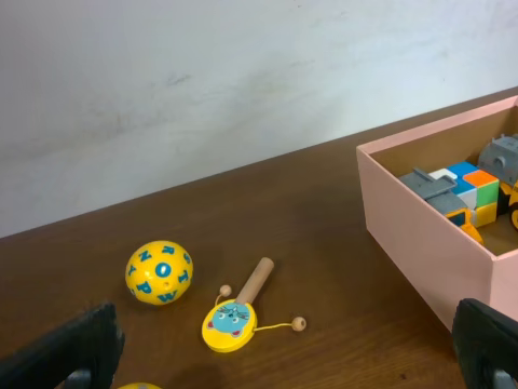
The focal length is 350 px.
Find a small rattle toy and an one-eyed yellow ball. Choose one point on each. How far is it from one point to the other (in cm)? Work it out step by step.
Small rattle toy: pixel (230, 322), depth ≈ 31.3 cm
One-eyed yellow ball: pixel (161, 264), depth ≈ 33.7 cm
Offset in the image plane ≈ 8.5 cm
Depth offset = 33.7 − 31.3 = 2.4 cm
Total distance = √(offset in the image plane² + depth offset²) = √(8.5² + 2.4²) = 8.8 cm
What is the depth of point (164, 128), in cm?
57.5
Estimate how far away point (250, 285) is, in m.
0.34
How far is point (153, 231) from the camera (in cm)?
50.3
